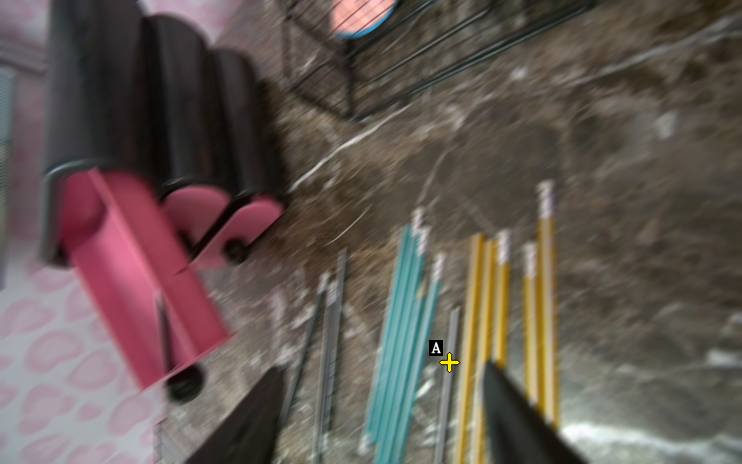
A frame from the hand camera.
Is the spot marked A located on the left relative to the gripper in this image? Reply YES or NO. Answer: NO
